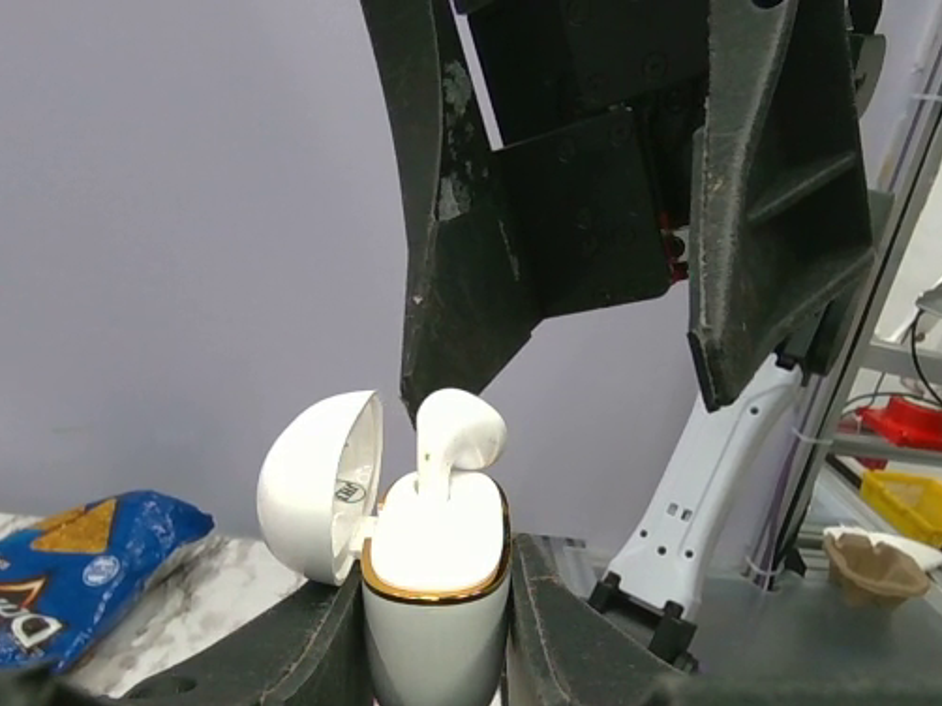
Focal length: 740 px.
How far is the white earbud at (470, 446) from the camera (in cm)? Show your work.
Real span ≈ 1.7 cm
Endpoints: (416, 445), (501, 447)
Span in the image = sqrt((501 - 416)^2 + (447 - 445)^2) = 85 px
Distance = focal length * real span / span in the image = 740 * 1.7 / 85 = 14.8 cm
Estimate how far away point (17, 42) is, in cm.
60.5
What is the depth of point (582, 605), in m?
0.105
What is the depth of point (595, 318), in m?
0.740
